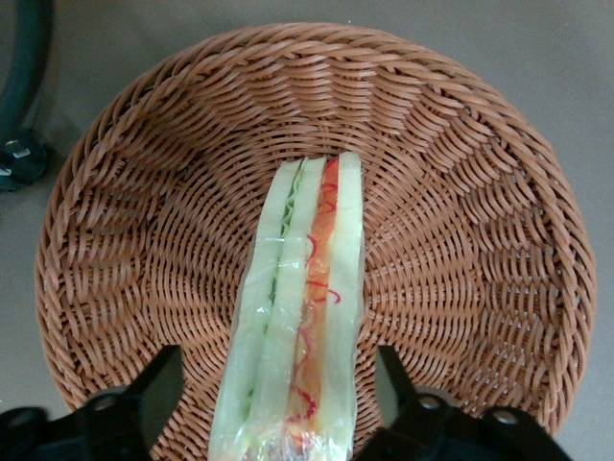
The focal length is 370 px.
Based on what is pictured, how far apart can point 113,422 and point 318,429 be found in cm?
6.3

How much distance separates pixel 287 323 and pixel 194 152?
12.9 cm

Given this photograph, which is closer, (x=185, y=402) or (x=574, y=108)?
(x=574, y=108)

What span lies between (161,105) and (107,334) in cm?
14.3

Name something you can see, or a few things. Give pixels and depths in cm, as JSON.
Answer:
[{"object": "sandwich", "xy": [302, 307], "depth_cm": 14.8}, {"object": "basket", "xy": [460, 192], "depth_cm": 21.6}]

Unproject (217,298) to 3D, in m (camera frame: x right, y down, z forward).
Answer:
(-0.059, 0.040, 0.237)

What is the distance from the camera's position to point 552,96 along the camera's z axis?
221mm

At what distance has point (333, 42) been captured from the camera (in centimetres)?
17.3

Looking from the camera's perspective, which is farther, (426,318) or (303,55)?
(426,318)

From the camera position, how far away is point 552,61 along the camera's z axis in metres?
0.218

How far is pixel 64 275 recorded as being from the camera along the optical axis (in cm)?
20.3

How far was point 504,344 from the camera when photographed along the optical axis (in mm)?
216

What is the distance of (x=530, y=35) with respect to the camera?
0.216 m

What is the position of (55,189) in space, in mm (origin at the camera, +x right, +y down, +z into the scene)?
(-132, -24, 192)

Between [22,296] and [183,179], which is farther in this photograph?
[22,296]

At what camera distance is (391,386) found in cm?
12.0

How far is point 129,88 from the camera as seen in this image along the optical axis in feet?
0.589

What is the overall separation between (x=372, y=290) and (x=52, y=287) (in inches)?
7.05
